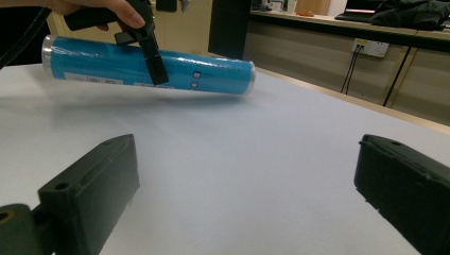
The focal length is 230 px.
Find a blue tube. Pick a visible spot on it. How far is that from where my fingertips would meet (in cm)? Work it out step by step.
Where the fingertips would meet: at (242, 140), depth ~ 11.2 cm
Blue tube: at (88, 61), depth ~ 31.0 cm
Forward = object depth - fingertip depth = 31.0 - 11.2 = 19.8 cm
Right of the fingertips ~ -19.3 cm
Down from the fingertips ~ -9.6 cm
Straight-line distance = sqrt(forward**2 + right**2 + down**2) = sqrt(19.8**2 + (-19.3)**2 + (-9.6)**2) = 29.3 cm
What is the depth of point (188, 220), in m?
0.190
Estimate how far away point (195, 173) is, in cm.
24.0
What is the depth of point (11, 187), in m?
0.211
